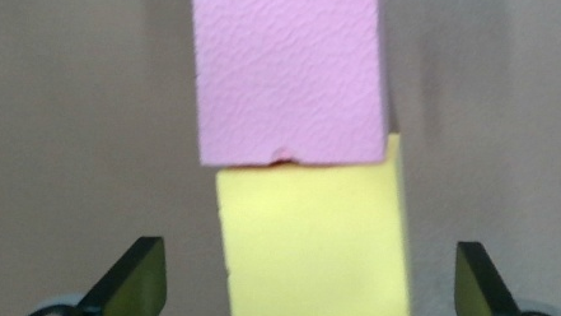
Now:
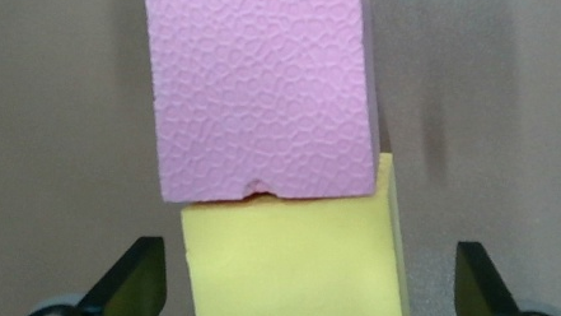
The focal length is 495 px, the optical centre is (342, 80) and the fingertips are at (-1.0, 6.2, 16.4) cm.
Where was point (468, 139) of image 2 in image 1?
[468, 122]
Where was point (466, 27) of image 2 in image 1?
[469, 23]
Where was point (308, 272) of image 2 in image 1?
[325, 229]
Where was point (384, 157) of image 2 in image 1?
[393, 136]
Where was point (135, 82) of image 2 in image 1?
[172, 65]
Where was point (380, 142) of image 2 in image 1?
[390, 120]
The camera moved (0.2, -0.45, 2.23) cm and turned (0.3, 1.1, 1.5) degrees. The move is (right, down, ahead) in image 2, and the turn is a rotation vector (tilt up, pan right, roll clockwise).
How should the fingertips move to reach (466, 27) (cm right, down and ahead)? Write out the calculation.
In image 1: (469, 23)
Lens distortion: small
Corrected for the turn = (469, 23) rotated by (-0.3, -1.1, -1.5) degrees = (457, 23)
Parallax in x = 457 − 466 = -9 px, too small to triangulate
Estimated depth ≈ 18.6 cm
Right of the camera = (x − centre x) × depth ÷ focal length = (466 − 342) × 18.6 ÷ 495 = 4.7 cm
Down from the camera = (y − centre y) × depth ÷ focal length = (27 − 80) × 18.6 ÷ 495 = -2.0 cm
From the fingertips = (right, down, depth) − fingertips = (4.7, -2.0, 18.6) − (-1.0, 6.2, 16.4) = (5.7, -8.2, 2.2) cm
Between the fingers? no
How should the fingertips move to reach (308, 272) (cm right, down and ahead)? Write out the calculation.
In image 1: (325, 229)
Lens distortion: small
Corrected for the turn = (325, 229) rotated by (-0.3, -1.1, -1.5) degrees = (319, 232)
Parallax in y = 232 − 272 = -40 px
Pixels from centre = 232 − 80 = 152 px
Depth = (focal length × move down − pixels from centre × move ahead) ÷ parallax = (495 × (-0.45) − 152 × 2.23) ÷ (-40) = (-222.75 − 338.96) ÷ (-40) = -561.71 ÷ (-40) = 14.0 cm
Right of the camera = (x − centre x) × depth ÷ focal length = (308 − 342) × 14.0 ÷ 495 = -1.0 cm
Down from the camera = (y − centre y) × depth ÷ focal length = (272 − 80) × 14.0 ÷ 495 = 5.4 cm
From the fingertips = (right, down, depth) − fingertips = (-1.0, 5.4, 14.0) − (-1.0, 6.2, 16.4) = (0.0, -0.8, -2.4) cm
Between the fingers? yes
